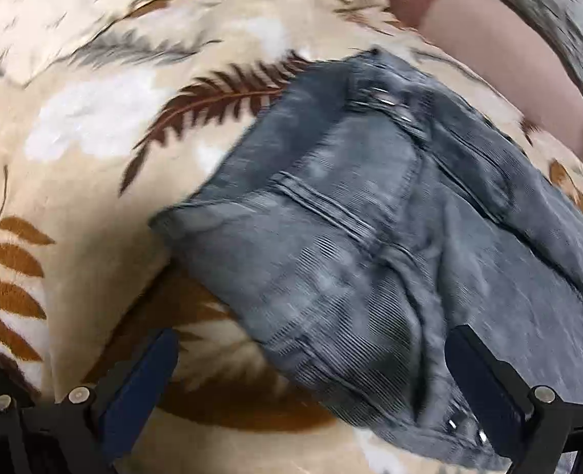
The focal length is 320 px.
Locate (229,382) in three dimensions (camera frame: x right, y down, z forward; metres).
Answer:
(-0.027, 0.062, 0.123)

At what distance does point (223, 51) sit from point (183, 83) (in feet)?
0.135

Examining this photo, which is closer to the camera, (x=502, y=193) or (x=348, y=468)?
(x=348, y=468)

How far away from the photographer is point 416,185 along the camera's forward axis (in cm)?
17.5

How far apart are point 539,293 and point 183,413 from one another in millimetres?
276

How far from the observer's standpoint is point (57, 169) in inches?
5.37

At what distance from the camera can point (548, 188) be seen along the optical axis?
290 mm

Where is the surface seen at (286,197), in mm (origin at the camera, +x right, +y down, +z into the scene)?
(-3, -20, 160)

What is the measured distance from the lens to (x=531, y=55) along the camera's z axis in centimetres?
40.3

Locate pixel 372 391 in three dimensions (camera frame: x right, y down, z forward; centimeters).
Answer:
(3.2, 6.3, 11.4)

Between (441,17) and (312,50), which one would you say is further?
(441,17)

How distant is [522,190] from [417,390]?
0.186 meters

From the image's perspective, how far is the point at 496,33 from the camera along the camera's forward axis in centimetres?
41.3

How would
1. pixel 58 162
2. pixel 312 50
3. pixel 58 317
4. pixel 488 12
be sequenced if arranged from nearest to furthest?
1. pixel 58 317
2. pixel 58 162
3. pixel 312 50
4. pixel 488 12

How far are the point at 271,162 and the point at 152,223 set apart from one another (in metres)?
0.084

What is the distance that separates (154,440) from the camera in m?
0.105

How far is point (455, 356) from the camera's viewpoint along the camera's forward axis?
95 millimetres

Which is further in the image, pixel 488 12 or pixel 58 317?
pixel 488 12

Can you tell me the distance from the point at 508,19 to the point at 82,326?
0.736 meters

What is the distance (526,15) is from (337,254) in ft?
2.144

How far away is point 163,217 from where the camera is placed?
0.370 ft

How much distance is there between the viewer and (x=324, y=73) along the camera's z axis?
0.233 m

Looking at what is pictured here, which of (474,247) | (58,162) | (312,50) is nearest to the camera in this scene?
(58,162)
